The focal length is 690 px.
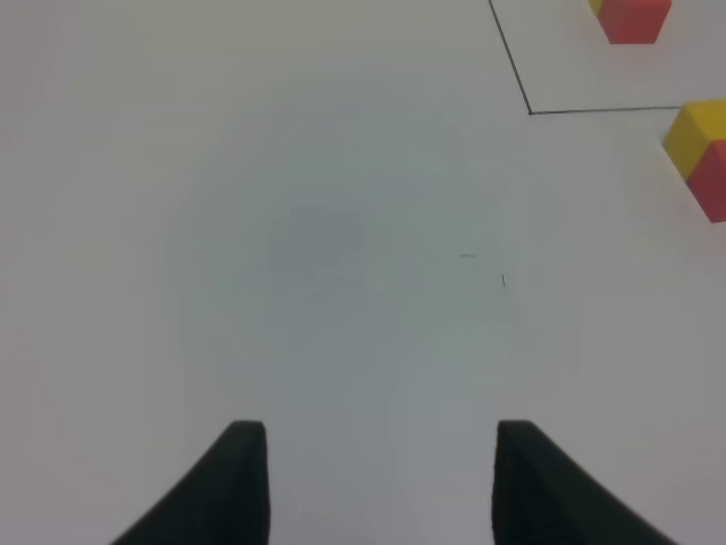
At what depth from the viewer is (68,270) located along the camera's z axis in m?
0.356

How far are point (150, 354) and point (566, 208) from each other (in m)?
0.237

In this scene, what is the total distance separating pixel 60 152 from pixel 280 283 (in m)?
0.171

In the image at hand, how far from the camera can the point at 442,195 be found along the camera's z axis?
0.397 meters

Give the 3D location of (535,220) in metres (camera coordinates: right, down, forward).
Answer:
(0.097, -0.027, 0.386)

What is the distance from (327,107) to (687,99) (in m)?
0.239

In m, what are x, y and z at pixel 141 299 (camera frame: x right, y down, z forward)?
(-0.110, 0.015, 0.345)

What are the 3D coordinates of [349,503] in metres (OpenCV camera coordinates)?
(-0.005, 0.094, 0.278)

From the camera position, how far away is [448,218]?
1.263ft

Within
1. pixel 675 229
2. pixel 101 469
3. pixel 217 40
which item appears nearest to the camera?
pixel 101 469

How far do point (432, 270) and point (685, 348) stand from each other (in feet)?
0.413

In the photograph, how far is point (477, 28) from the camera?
0.517 meters

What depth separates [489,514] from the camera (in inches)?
10.73

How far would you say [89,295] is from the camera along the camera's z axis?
1.134ft

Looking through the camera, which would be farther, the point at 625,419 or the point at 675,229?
the point at 675,229

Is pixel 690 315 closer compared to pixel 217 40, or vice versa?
pixel 690 315

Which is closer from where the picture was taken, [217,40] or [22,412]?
[22,412]

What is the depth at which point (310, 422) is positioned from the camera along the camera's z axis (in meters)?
0.301

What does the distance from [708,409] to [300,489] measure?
0.602 ft

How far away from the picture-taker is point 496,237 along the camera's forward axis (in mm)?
376

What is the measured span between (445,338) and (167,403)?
13.1 cm

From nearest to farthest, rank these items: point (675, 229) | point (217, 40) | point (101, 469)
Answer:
1. point (101, 469)
2. point (675, 229)
3. point (217, 40)

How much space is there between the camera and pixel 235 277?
1.164 ft
